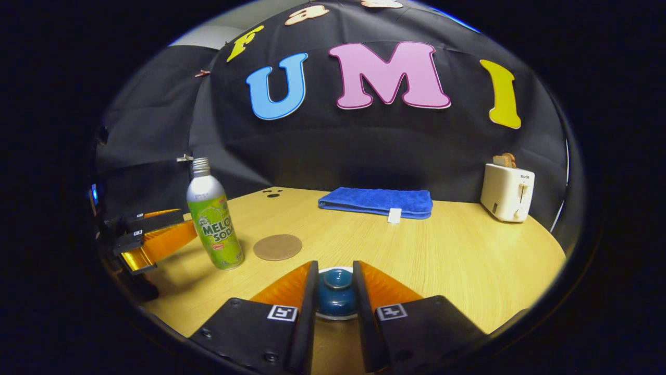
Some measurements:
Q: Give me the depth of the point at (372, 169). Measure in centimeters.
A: The depth of the point at (372, 169) is 60.9 cm.
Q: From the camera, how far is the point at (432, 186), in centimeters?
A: The depth of the point at (432, 186) is 53.4 cm.
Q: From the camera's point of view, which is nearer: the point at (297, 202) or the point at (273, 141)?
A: Comparing the point at (297, 202) and the point at (273, 141), the smaller distance from the camera belongs to the point at (297, 202).
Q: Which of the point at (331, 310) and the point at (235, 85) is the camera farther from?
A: In terms of distance to the camera, between the point at (331, 310) and the point at (235, 85) the larger belongs to the point at (235, 85).
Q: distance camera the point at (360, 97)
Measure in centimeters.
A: The scene depth at the point at (360, 97) is 49.4 cm.
